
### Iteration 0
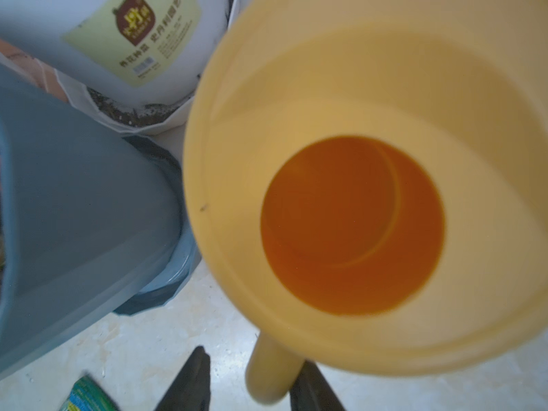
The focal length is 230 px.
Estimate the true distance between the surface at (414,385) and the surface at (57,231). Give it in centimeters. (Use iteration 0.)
~22.3 centimeters
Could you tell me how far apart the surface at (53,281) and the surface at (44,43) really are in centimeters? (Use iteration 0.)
~9.6 centimeters

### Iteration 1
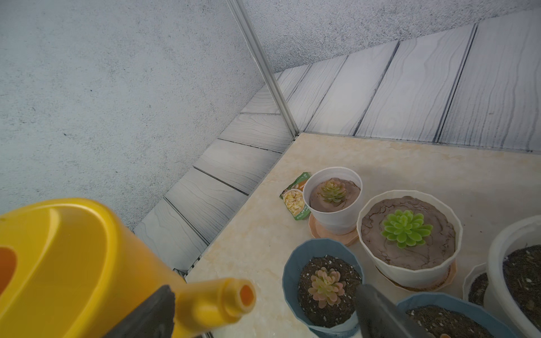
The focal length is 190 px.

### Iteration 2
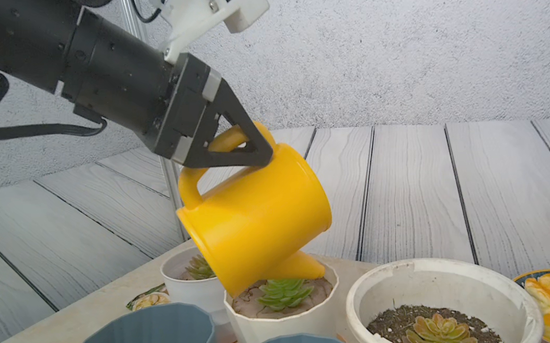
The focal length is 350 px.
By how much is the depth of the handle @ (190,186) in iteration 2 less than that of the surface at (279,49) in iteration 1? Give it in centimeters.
38.0 centimeters
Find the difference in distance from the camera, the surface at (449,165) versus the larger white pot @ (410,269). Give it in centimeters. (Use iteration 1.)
~16.4 centimeters

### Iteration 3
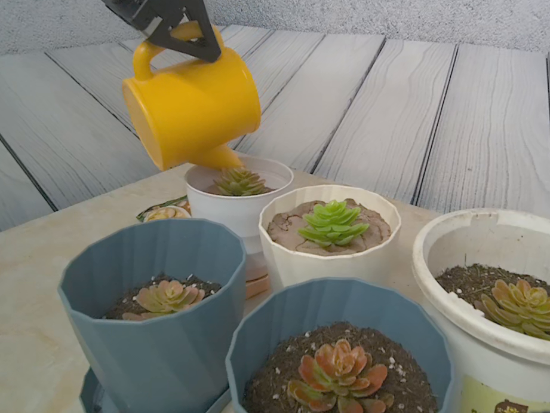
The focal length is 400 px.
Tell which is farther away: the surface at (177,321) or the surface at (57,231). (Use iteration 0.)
the surface at (177,321)
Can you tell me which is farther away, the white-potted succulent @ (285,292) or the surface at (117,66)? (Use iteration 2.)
the white-potted succulent @ (285,292)
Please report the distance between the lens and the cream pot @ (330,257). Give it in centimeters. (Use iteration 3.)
~32.3 centimeters
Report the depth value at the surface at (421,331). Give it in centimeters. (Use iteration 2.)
~29.6 centimeters
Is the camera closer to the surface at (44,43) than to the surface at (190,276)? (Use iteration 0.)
yes
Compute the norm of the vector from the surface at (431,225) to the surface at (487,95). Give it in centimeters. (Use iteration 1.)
~31.8 centimeters
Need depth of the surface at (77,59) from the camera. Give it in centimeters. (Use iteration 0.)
~10.6 centimeters
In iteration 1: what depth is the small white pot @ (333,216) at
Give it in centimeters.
~40.2 centimeters
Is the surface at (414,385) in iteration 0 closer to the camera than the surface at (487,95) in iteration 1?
yes
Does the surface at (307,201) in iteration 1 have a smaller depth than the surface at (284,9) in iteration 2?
yes
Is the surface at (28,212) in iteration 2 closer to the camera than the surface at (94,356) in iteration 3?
no
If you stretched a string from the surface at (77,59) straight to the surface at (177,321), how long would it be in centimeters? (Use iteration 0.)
~18.0 centimeters
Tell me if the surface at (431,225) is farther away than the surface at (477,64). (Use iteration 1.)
no
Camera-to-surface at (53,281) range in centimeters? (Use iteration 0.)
~6.5 centimeters
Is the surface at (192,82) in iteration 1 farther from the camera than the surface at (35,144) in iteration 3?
no
